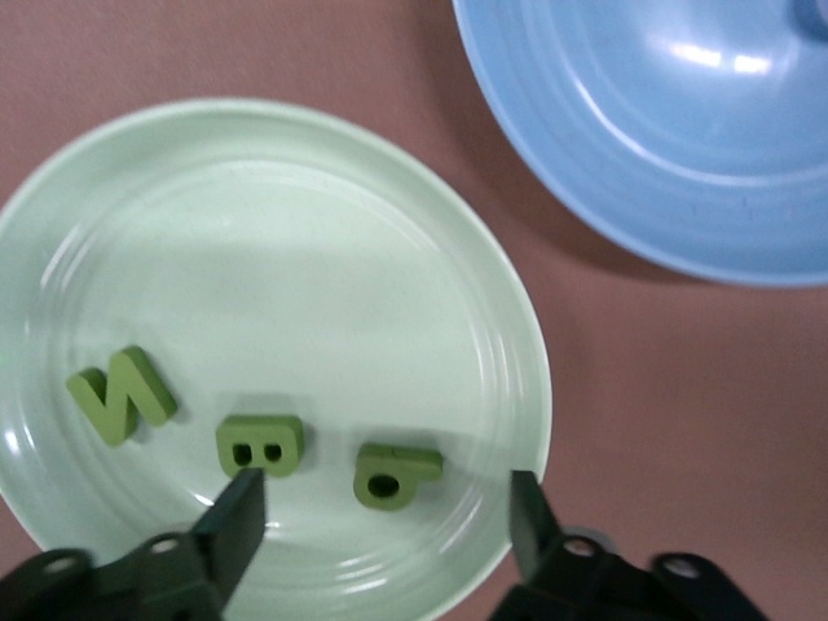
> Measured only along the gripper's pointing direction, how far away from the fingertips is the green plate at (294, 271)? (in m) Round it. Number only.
0.02
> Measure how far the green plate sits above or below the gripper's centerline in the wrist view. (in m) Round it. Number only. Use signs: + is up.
+0.08
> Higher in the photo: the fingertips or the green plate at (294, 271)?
the green plate at (294, 271)
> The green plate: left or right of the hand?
left
